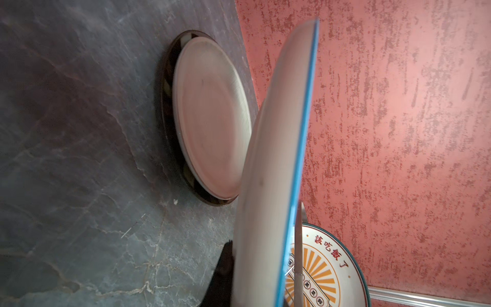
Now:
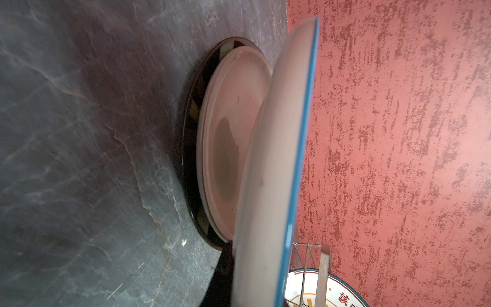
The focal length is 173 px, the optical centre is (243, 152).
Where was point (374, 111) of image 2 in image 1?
[322, 86]
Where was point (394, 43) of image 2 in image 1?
[327, 27]
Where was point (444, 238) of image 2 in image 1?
[391, 180]
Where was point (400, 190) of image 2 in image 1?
[353, 149]
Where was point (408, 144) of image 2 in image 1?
[352, 109]
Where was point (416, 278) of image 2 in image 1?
[379, 220]
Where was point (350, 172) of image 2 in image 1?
[314, 142]
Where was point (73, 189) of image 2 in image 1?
[83, 149]
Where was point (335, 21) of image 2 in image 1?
[279, 13]
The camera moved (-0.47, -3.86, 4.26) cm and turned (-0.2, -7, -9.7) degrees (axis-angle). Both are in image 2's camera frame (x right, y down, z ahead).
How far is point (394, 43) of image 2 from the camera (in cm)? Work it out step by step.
In image 1: (327, 27)
Lens distortion: small, but non-square pixels can throw off triangulation
Depth by eye ≈ 33.6 cm
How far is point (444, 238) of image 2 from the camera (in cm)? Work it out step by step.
In image 1: (391, 180)
Lens distortion: small, but non-square pixels can throw off triangulation
Depth by eye ≈ 42.6 cm
